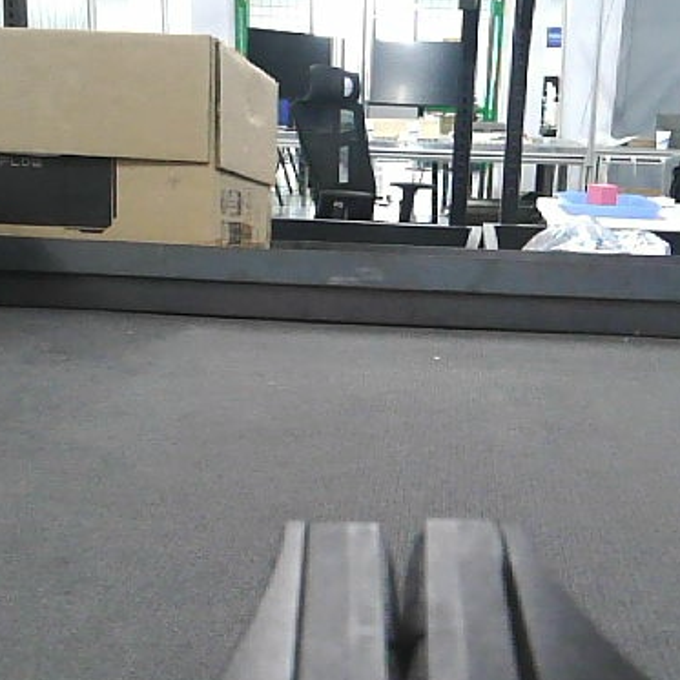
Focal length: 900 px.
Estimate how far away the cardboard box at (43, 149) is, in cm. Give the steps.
True size: about 20.4 cm
Edge pixels: (39, 234), (49, 32)
Apparent size = sqrt((49 - 39)^2 + (234 - 32)^2) = 202 px
Depth = focal length * true size / apparent size = 900 * 20.4 / 202 = 90.9 cm
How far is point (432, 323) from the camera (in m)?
0.92
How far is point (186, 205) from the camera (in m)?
0.94
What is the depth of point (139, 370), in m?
0.76
